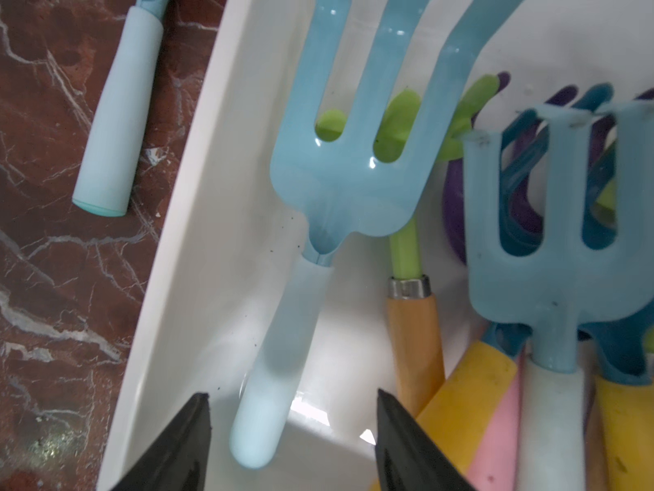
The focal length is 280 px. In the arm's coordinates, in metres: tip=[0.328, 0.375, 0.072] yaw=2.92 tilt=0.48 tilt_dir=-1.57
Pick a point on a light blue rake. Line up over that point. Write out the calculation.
Light blue rake: pixel (348, 170)
Going straight down, the gripper lands at: (299, 366)
Gap right in the picture ≈ 0.021 m
Gap up in the picture ≈ 0.081 m
Picture right, in the arm's axes = (cos(yaw), sin(yaw)) = (cos(2.92), sin(2.92)) = (-0.976, 0.220)
Picture up, in the arm's axes = (-sin(yaw), cos(yaw)) = (-0.220, -0.976)
Move = gap right × picture right + gap up × picture up = 0.021 × (-0.976, 0.220) + 0.081 × (-0.220, -0.976) = (-0.038, -0.074) m
New position = tip + move = (0.328, 0.375) + (-0.038, -0.074) = (0.290, 0.301) m
Length of the move = √((-0.038)² + (-0.074)²) = 0.083 m
Lined up to begin with (within 0.02 m)? 0.083 ≥ 0.02, so no
